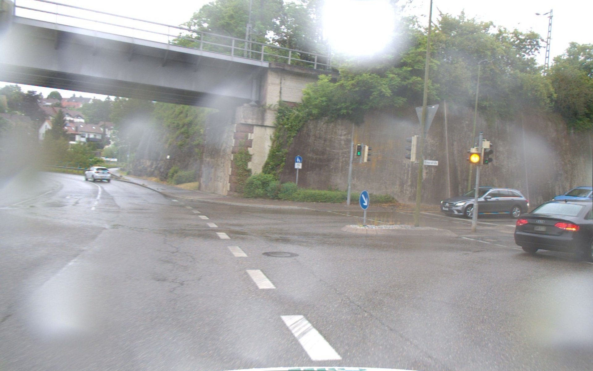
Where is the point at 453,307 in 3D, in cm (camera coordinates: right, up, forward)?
(206, -161, 674)

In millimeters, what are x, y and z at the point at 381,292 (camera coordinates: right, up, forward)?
(1197, -1545, 7401)

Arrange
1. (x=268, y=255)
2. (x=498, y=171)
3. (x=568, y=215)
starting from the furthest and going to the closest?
1. (x=498, y=171)
2. (x=568, y=215)
3. (x=268, y=255)

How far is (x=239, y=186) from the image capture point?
3097 centimetres

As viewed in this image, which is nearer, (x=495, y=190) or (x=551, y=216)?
(x=551, y=216)

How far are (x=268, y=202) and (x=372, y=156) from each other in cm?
667

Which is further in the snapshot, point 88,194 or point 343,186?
point 88,194

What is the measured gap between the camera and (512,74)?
30.6m

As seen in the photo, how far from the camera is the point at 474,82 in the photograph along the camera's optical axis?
2928 cm

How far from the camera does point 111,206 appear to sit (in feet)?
80.3

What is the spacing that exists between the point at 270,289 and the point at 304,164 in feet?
76.8

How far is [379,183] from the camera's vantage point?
95.1ft

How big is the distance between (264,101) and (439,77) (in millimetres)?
10842

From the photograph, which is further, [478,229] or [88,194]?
[88,194]

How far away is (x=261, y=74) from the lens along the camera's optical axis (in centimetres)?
3229

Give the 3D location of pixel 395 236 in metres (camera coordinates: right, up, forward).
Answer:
(2.92, -1.59, 15.50)

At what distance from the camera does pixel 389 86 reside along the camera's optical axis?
27617 mm

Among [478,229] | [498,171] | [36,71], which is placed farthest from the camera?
[498,171]

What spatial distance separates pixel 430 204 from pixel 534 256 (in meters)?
16.5

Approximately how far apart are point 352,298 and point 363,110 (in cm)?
2357

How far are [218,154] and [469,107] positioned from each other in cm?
1677

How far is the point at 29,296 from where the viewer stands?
6.48 m

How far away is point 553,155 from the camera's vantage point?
3203cm
